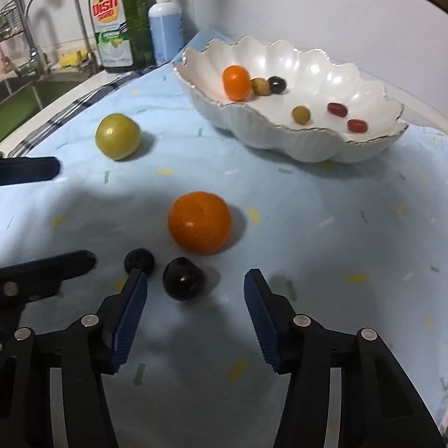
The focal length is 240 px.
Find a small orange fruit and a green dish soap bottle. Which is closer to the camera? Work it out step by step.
Small orange fruit: at (199, 217), depth ≈ 15.5 cm
Green dish soap bottle: at (114, 20), depth ≈ 31.2 cm
Depths: 15.5 < 31.2
Answer: small orange fruit
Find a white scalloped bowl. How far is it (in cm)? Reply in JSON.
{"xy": [262, 123], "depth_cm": 16.6}
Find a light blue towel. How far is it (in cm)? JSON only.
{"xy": [364, 244], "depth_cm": 16.4}
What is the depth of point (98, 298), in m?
0.152
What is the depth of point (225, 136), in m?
0.250
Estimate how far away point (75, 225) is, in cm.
19.1
